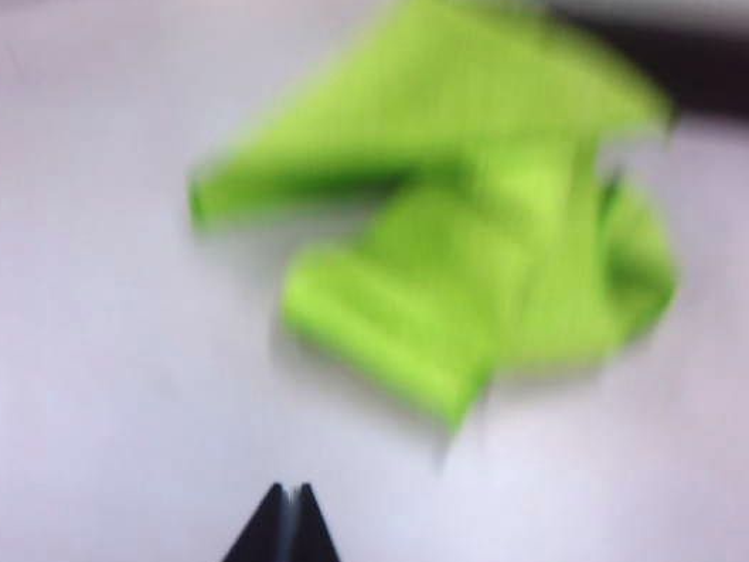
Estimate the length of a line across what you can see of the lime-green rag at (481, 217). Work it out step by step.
Real size ≈ 13.9 cm
Edges: (342, 60), (604, 356)
Size in the image = sqrt((604 - 342)^2 + (356 - 60)^2) = 395 px
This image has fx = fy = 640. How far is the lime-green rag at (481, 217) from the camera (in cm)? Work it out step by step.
Depth = focal length * real size / size in the image = 640 * 13.9 / 395 = 22.5 cm
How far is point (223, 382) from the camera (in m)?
0.230
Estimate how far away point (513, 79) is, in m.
0.214
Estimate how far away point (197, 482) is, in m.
0.203
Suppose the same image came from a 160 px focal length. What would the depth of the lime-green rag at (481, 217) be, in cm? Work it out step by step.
Depth = focal length * real size / size in the image = 160 * 13.9 / 395 = 5.6 cm
